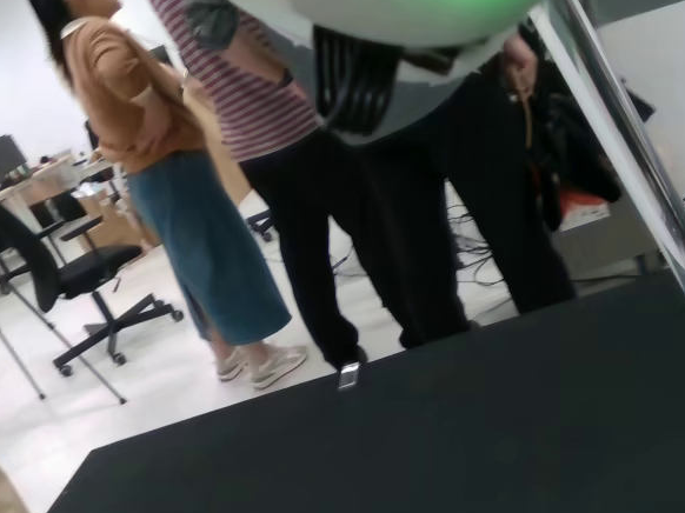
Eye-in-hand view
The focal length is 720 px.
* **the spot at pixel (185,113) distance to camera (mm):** 2252
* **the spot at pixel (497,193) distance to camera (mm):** 1520
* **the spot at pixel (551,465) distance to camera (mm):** 534
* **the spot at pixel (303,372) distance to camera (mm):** 2593
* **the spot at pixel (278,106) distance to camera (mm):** 1775
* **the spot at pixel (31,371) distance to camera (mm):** 3943
